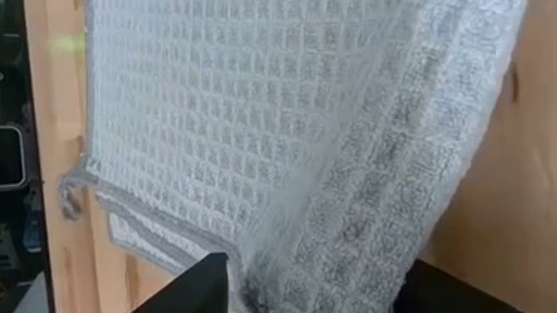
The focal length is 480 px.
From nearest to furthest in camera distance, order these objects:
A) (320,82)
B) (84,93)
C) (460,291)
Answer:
(460,291)
(320,82)
(84,93)

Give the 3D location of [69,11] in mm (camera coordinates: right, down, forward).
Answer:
(-126, -87, 290)

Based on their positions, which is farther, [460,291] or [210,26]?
[210,26]

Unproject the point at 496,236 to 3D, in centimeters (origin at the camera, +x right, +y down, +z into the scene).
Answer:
(4.6, 1.7, 10.1)

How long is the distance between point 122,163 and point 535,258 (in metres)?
0.173

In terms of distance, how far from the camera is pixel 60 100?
12.38 inches

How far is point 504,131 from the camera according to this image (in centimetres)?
10.0

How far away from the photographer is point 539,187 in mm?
95

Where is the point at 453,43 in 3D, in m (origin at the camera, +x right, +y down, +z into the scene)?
(0.029, -0.019, 0.082)

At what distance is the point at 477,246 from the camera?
0.343 ft

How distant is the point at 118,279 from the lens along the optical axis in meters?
0.257

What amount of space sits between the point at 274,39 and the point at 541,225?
3.20 inches

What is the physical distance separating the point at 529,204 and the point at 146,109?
0.489 feet

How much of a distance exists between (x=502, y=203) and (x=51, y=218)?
32.5 cm

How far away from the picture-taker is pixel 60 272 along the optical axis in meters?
0.335

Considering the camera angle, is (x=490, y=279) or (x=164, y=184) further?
(x=164, y=184)

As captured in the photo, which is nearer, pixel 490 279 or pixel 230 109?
pixel 490 279

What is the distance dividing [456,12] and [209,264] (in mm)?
64

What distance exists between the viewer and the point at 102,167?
0.236 meters

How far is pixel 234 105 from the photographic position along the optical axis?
0.152m

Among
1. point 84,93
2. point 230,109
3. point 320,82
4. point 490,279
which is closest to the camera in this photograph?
point 490,279

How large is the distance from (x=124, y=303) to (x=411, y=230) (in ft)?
0.679

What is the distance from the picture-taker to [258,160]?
0.144 m
